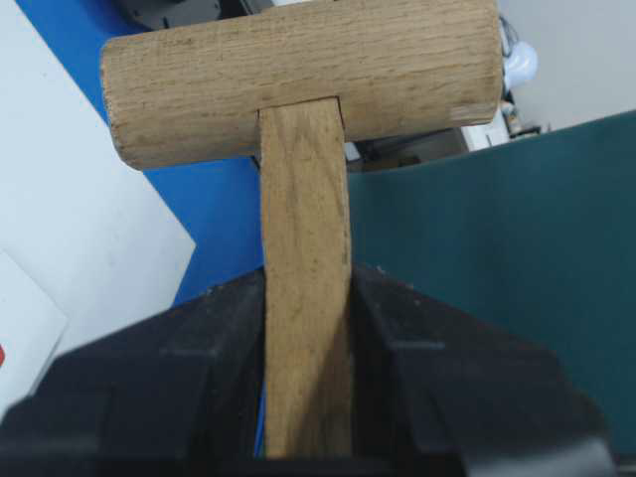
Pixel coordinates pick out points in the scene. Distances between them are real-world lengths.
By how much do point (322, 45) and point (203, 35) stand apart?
1.10 inches

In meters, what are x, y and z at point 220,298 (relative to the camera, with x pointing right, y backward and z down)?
(-0.016, -0.108, 0.008)

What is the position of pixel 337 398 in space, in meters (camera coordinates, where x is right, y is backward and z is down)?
(0.004, -0.121, 0.028)

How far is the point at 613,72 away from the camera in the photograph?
153.0 centimetres

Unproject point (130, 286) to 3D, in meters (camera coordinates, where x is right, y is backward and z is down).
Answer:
(-0.119, -0.418, 0.025)

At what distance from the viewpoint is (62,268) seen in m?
0.37

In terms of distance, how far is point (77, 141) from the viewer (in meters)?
0.41

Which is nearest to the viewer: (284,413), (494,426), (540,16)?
(494,426)

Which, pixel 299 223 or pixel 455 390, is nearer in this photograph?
pixel 455 390

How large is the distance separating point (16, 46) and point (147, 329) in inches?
13.85

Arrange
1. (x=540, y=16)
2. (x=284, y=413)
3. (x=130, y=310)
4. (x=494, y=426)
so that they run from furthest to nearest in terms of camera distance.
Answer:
(x=540, y=16) → (x=130, y=310) → (x=284, y=413) → (x=494, y=426)

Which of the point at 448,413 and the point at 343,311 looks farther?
the point at 343,311

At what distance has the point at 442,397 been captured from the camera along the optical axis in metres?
0.07

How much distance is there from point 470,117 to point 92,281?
0.983ft

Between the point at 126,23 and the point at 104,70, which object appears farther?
the point at 126,23

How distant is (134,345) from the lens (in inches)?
3.28

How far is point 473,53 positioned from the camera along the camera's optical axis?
13.8 centimetres

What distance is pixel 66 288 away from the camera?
1.209 ft

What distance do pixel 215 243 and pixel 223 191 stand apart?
0.06 metres

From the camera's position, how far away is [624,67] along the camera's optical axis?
1.52 metres

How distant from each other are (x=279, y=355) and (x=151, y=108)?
2.50 inches

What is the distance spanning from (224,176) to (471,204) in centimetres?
22.5

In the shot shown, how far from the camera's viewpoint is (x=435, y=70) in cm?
13.9
